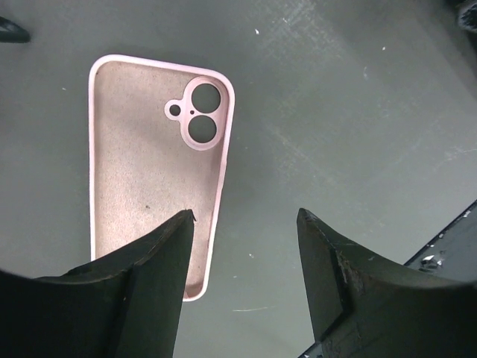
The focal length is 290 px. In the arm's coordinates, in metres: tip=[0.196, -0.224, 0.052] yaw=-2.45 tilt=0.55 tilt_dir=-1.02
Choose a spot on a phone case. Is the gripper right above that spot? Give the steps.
Phone case: at (153, 179)
Spot straight below the gripper: (239, 189)
Gap right in the image ≈ -0.053 m
Gap up in the image ≈ 0.009 m
Image right, in the arm's axes = (cos(yaw), sin(yaw)) = (cos(-2.45), sin(-2.45)) = (-0.770, -0.638)
Image up, in the arm's axes = (-sin(yaw), cos(yaw)) = (0.638, -0.770)
Move = gap right * image right + gap up * image up = -0.053 * (-0.770, -0.638) + 0.009 * (0.638, -0.770) = (0.047, 0.027) m
Target = tip + move = (0.196, -0.224) + (0.047, 0.027) = (0.243, -0.197) m
Distance to move = sqrt(0.047^2 + 0.027^2) = 0.054 m
Lined up (within 0.02 m)? 0.054 >= 0.02, so no
